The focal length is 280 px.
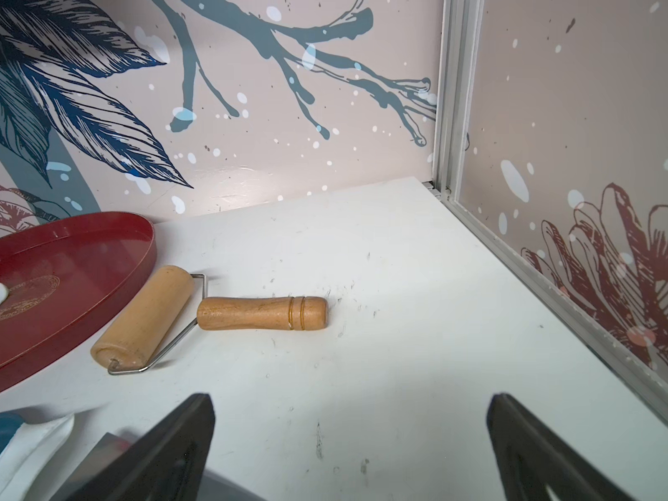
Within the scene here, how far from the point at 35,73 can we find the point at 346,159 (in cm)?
42.5

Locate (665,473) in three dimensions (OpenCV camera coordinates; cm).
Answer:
(19.0, 11.9, 15.1)

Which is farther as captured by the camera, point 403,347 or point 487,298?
point 487,298

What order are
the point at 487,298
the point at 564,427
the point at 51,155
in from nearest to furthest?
the point at 564,427, the point at 487,298, the point at 51,155

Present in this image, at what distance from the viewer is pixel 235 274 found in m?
0.344

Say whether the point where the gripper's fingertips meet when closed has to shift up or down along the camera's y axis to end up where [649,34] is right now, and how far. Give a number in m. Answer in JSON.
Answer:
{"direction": "up", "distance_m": 0.200}

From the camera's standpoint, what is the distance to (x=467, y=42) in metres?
0.381

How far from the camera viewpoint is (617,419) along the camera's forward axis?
0.571 feet

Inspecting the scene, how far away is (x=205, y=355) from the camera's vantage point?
0.258 m

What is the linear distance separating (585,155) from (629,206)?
0.059 metres

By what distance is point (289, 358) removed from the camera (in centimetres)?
24.5

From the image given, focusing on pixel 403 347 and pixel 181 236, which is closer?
pixel 403 347

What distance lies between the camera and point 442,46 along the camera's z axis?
405mm

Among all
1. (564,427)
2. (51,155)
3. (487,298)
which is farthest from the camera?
(51,155)

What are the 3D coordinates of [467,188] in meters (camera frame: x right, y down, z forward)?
(0.231, -0.099, 0.470)

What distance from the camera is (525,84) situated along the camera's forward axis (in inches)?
12.29

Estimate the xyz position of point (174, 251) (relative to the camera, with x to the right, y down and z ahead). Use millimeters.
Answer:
(-218, 1, 401)

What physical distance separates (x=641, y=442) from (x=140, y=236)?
0.563m

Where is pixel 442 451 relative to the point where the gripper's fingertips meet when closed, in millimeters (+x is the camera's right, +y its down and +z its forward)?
(63, 70, 81)

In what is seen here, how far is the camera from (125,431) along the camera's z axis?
0.707ft

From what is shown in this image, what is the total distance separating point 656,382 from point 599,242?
12.1 centimetres

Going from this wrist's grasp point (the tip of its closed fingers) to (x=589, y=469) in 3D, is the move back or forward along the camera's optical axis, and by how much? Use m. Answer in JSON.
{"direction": "back", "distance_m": 0.028}

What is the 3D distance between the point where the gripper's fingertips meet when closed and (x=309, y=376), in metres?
0.143

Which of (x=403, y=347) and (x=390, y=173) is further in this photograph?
(x=390, y=173)

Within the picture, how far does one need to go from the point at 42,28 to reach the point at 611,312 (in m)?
0.707

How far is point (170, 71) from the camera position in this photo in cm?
40.1

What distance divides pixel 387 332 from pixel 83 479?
228 mm
